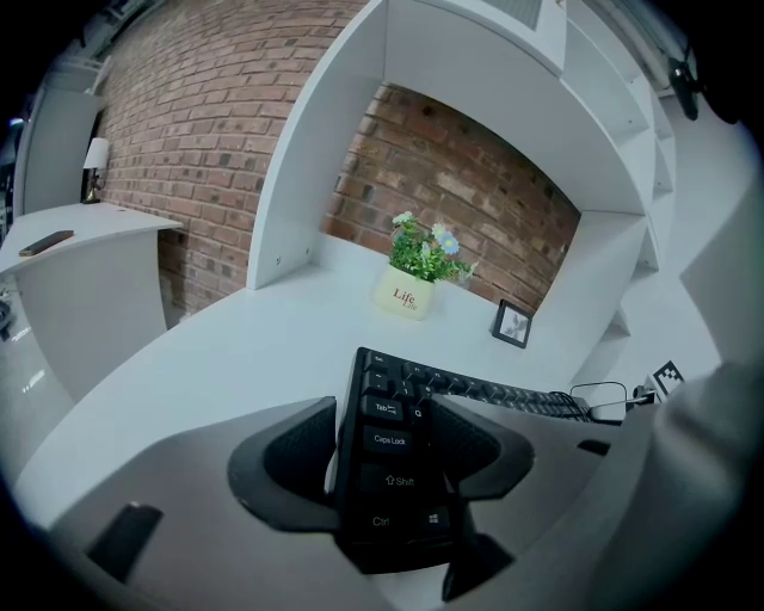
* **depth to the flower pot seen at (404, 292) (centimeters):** 31.5
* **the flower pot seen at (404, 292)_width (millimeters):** 71
